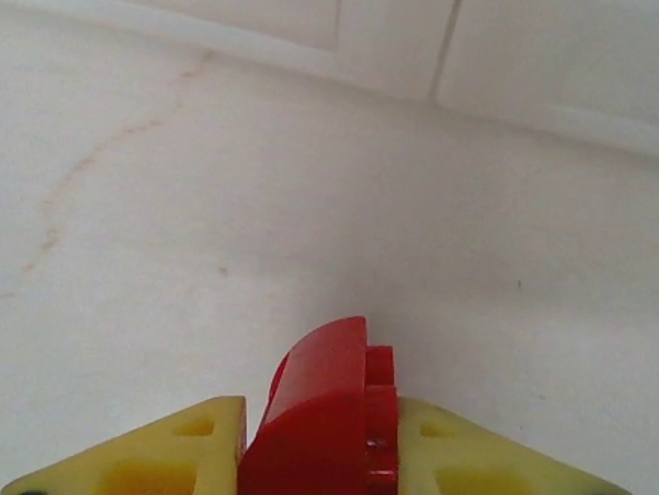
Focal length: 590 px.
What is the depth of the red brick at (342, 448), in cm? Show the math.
Actual span ≈ 1.9 cm
Edge pixels: (247, 448), (396, 448)
Apparent span = 396 − 247 = 149 px
Depth = focal length × actual span / apparent span = 590 × 1.9 / 149 = 7.5 cm
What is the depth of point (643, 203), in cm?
11.5
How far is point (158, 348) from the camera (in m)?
0.138
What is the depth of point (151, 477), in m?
0.072
